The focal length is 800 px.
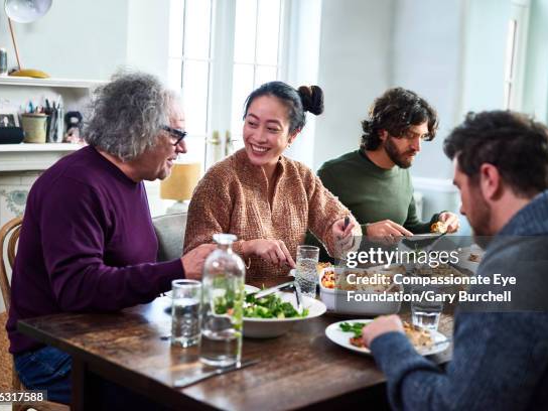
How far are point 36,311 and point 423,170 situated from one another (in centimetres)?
397

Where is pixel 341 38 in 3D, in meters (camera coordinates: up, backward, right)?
(1.10, -5.26, 0.45)

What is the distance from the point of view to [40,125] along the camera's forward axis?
12.0 feet

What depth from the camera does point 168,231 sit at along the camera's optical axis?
261cm

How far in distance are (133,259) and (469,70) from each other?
12.7 feet

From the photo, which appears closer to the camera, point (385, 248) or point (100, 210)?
point (100, 210)

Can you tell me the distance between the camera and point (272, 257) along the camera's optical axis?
2203 millimetres

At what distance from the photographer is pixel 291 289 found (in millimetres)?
2148

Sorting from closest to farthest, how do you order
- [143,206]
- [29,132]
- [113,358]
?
[113,358]
[143,206]
[29,132]

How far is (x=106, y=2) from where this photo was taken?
3.93 meters

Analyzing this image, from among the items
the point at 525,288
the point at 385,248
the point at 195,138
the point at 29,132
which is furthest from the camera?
the point at 195,138

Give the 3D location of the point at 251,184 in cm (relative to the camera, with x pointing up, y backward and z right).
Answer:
(7, -257, -7)

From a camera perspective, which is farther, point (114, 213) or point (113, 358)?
point (114, 213)

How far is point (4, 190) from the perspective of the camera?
142 inches

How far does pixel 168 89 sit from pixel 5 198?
1718 millimetres

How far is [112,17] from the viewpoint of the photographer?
13.0ft

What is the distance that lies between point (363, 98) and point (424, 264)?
3225mm

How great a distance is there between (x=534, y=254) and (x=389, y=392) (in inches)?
13.5

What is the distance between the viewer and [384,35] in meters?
5.57

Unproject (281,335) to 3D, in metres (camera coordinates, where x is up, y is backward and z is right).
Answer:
(-0.29, -1.77, 0.02)

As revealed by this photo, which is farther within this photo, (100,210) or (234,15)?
(234,15)

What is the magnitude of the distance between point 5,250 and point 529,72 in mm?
4469

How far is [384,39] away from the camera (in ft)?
18.3
